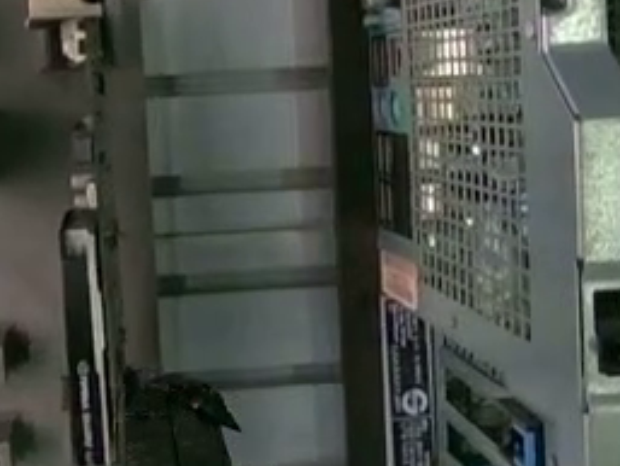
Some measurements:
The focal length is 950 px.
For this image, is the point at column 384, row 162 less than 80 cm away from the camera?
yep
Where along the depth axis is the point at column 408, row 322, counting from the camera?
around 38.8 cm
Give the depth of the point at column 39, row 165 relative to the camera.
around 35.9 cm
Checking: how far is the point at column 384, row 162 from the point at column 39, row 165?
around 13.1 cm
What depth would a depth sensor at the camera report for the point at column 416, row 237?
around 34.1 cm
